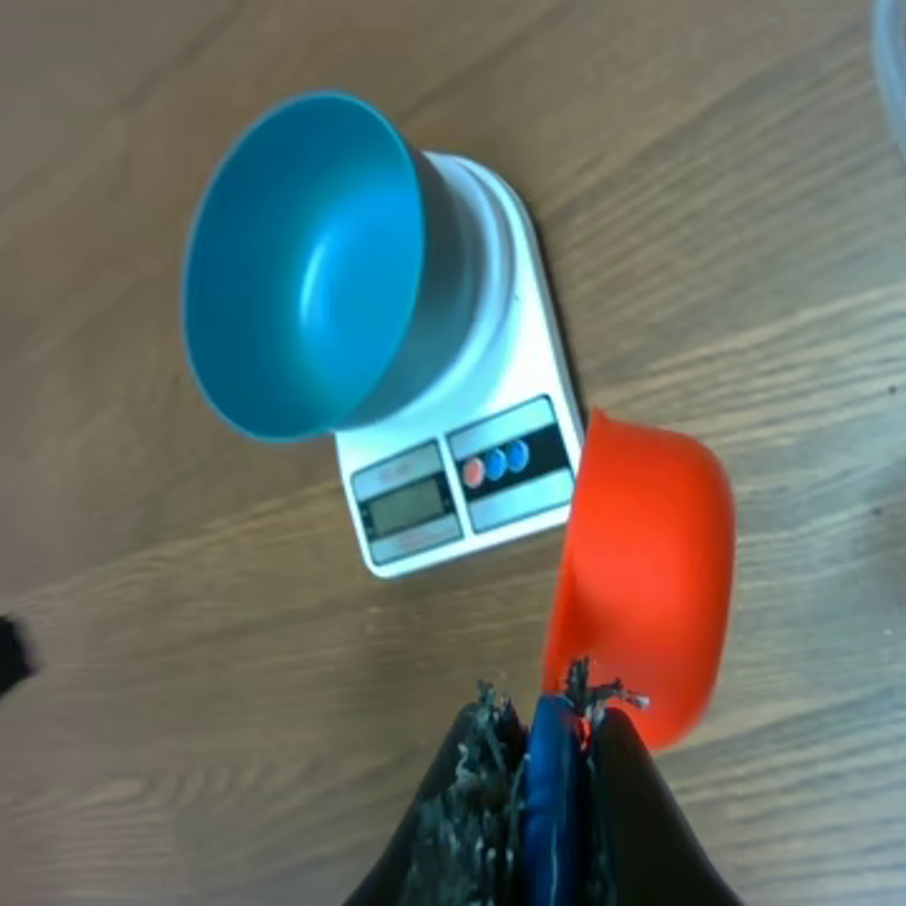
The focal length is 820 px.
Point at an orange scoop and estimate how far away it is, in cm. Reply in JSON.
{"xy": [645, 570], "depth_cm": 13.3}
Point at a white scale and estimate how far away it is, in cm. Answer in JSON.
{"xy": [461, 464], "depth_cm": 42.9}
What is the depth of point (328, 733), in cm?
49.1
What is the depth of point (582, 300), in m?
0.422
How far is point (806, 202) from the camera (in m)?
0.365
